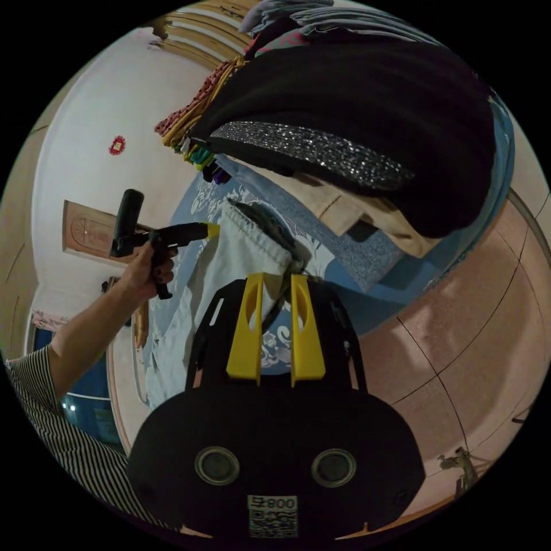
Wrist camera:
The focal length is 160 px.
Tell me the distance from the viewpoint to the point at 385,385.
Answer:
Approx. 665 millimeters.
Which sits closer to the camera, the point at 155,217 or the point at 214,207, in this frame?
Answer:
The point at 214,207.
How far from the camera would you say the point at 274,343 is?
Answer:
Approx. 279 millimeters.
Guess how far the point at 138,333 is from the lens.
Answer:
Approx. 1157 millimeters.
